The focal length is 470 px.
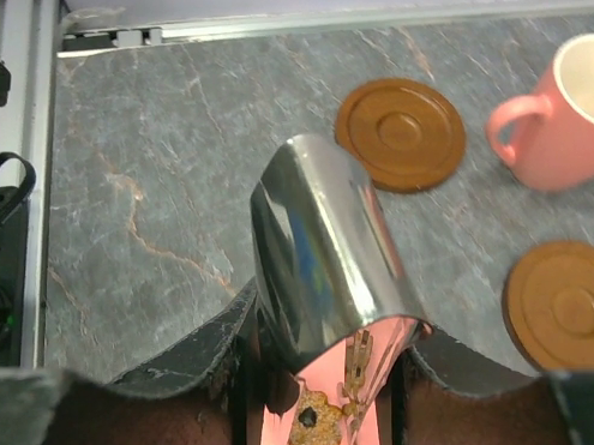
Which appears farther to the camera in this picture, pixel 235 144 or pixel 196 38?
pixel 196 38

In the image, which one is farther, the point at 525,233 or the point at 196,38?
the point at 196,38

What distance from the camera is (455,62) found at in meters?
0.434

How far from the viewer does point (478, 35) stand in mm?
450

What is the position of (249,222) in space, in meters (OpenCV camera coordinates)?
(-0.036, 0.000, 0.359)

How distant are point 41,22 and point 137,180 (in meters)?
0.191

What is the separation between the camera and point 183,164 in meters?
0.377

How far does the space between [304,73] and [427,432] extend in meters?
0.392

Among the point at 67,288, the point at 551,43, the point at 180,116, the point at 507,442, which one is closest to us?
the point at 507,442

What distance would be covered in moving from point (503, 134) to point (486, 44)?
0.350 feet

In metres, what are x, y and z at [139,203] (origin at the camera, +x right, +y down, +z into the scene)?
(-0.118, -0.014, 0.362)

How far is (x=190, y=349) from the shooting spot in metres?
0.090

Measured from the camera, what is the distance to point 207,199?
365 millimetres

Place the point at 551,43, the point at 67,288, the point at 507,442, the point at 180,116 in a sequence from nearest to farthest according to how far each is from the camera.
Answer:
the point at 507,442
the point at 67,288
the point at 180,116
the point at 551,43

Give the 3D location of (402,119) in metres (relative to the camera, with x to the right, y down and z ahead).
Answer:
(0.090, -0.088, 0.396)

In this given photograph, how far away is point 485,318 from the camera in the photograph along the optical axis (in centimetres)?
33.3

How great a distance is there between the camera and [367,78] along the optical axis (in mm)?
422

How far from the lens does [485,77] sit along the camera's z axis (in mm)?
428

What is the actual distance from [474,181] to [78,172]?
315mm

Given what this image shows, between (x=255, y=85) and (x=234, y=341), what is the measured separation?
35.0cm

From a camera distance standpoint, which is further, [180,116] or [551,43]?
[551,43]

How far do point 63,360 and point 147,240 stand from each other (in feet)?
0.314

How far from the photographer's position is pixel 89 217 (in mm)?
356
